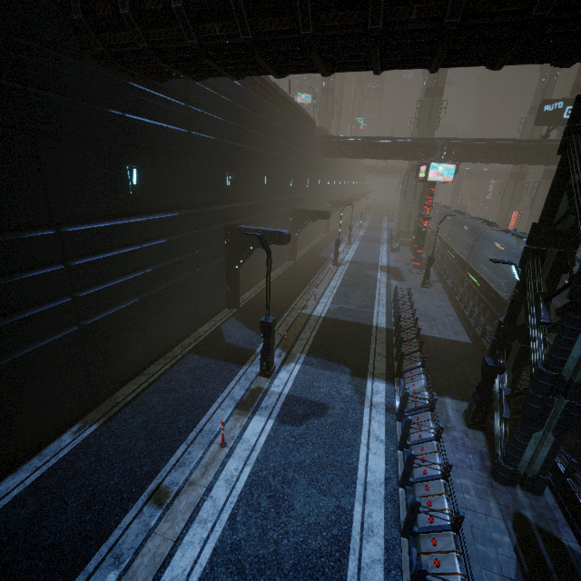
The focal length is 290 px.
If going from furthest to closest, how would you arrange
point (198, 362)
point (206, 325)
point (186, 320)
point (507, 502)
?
point (206, 325) > point (186, 320) > point (198, 362) > point (507, 502)

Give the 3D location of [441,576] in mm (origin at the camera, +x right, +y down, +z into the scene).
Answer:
(2890, 5459, 5555)

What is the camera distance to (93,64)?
8.02 metres

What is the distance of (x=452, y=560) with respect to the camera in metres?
5.67

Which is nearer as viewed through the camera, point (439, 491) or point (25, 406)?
point (439, 491)

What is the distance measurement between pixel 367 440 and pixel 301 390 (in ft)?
9.58

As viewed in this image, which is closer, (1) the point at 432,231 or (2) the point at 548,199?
(2) the point at 548,199

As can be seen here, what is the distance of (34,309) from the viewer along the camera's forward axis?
24.5 ft

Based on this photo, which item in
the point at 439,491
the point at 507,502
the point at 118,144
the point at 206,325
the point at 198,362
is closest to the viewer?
the point at 439,491

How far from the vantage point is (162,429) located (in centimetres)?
902

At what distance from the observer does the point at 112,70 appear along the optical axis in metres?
8.45

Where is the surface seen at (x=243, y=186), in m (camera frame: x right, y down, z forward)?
(-2.84, -6.31, 17.62)

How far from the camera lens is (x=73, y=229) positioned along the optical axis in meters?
8.02

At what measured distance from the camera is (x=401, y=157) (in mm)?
31984

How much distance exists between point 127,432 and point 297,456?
5.21m

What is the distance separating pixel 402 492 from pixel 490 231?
20216mm

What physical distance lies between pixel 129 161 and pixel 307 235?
87.7 feet

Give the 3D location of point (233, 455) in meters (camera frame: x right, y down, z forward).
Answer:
(-1.63, 4.75, 8.37)

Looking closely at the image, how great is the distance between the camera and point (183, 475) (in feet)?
25.4

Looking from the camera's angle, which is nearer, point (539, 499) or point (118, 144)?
point (539, 499)

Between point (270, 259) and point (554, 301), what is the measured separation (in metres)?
11.6

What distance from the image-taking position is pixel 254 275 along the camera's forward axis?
21391mm

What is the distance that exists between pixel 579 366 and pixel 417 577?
5519 millimetres
